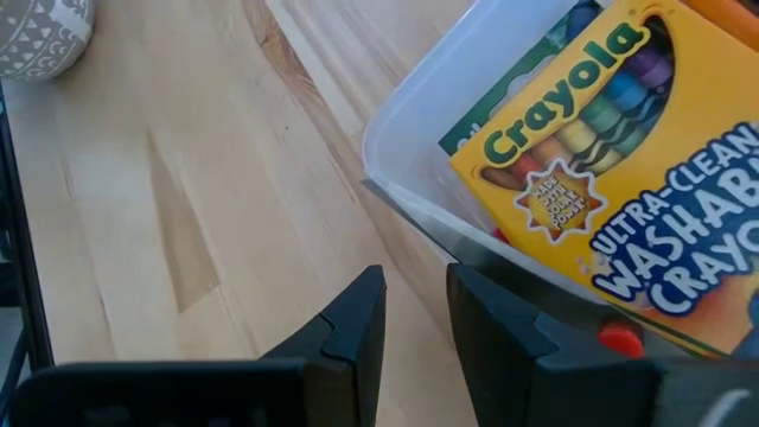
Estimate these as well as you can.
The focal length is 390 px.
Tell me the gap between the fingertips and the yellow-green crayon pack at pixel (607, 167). around 5.4 cm
